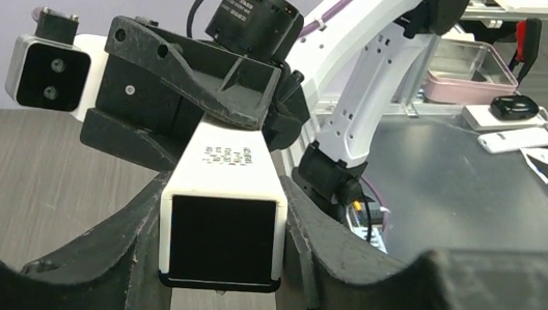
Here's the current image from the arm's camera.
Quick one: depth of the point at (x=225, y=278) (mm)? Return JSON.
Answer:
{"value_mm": 107}
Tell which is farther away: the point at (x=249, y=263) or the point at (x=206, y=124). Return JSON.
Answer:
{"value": "point at (x=206, y=124)"}
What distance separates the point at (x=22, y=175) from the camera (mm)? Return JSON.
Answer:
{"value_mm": 713}
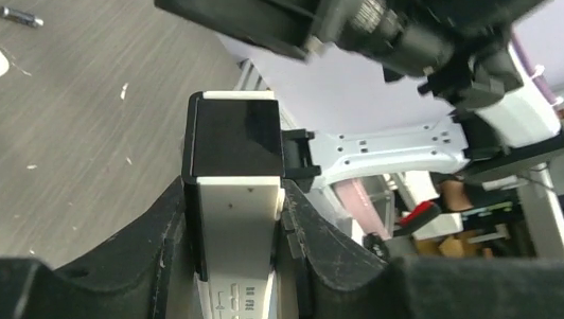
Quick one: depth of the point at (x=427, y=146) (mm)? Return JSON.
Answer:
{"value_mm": 580}
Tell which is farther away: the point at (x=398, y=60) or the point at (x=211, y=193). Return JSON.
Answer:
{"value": "point at (x=398, y=60)"}
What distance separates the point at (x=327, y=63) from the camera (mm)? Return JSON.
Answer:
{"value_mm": 841}
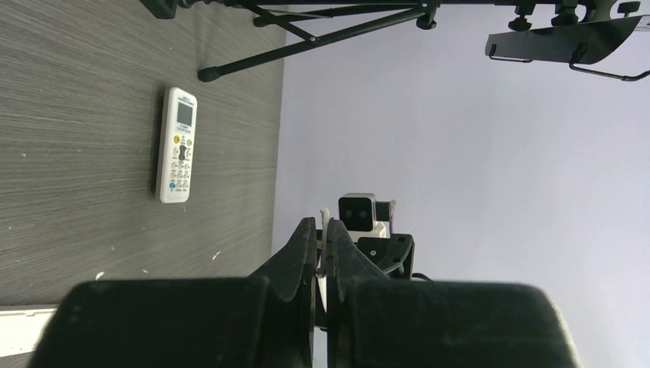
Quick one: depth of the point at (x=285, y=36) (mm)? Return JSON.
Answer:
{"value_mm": 793}
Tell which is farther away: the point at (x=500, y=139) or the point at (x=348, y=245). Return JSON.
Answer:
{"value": "point at (x=500, y=139)"}
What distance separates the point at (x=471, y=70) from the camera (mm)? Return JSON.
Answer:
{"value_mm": 762}
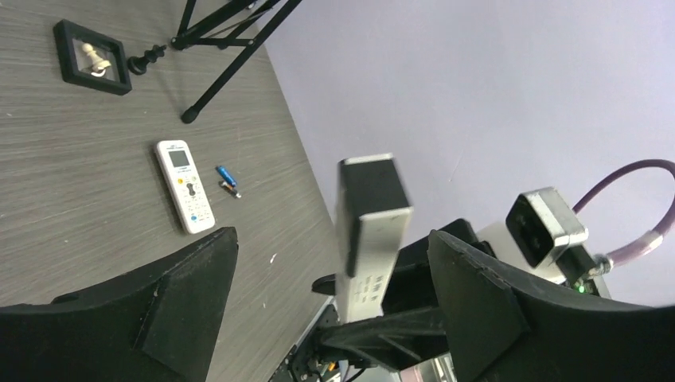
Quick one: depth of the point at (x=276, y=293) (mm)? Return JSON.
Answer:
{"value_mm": 609}
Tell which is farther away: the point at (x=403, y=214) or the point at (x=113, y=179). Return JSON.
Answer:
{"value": "point at (x=113, y=179)"}
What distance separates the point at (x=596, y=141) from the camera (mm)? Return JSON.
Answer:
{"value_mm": 699}
